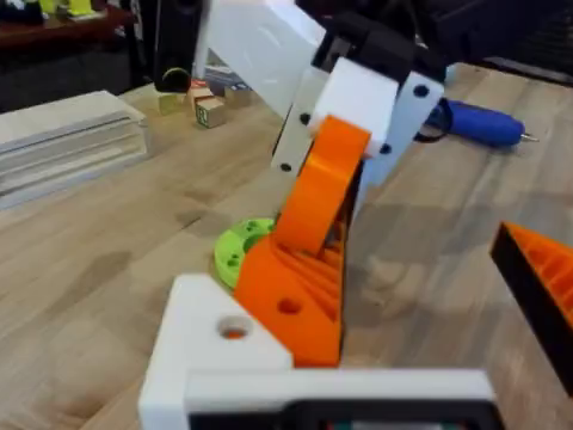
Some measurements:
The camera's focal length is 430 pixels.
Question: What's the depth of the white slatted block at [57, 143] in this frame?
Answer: 48.7 cm.

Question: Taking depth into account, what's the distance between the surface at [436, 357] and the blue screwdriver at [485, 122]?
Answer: 39.1 cm.

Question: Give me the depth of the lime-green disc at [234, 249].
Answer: 39.2 cm.

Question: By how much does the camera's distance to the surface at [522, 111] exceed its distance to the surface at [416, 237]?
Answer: 27.5 cm.

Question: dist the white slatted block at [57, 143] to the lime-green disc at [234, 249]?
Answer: 25.3 cm.

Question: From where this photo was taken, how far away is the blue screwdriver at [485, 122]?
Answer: 60.0 cm.

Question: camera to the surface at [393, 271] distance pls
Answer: 40.6 cm.

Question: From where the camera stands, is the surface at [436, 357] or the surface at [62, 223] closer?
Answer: The surface at [436, 357].

